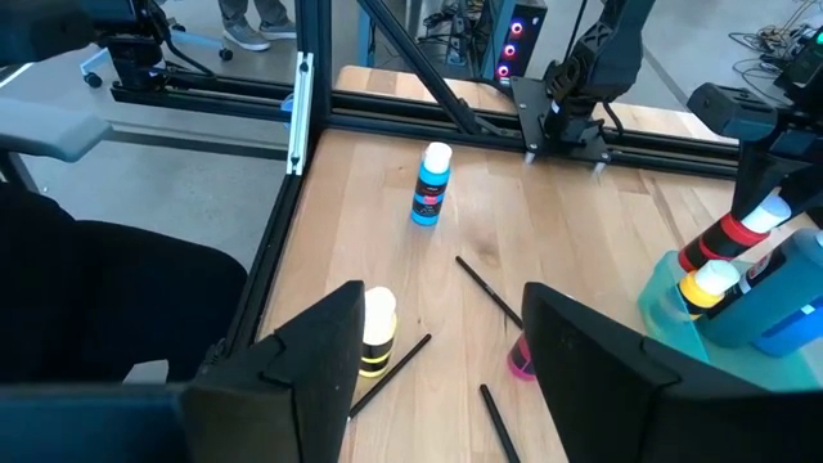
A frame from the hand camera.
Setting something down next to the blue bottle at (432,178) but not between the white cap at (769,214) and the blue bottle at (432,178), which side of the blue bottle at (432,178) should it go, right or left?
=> left
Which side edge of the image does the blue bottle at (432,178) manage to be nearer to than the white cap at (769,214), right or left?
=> left
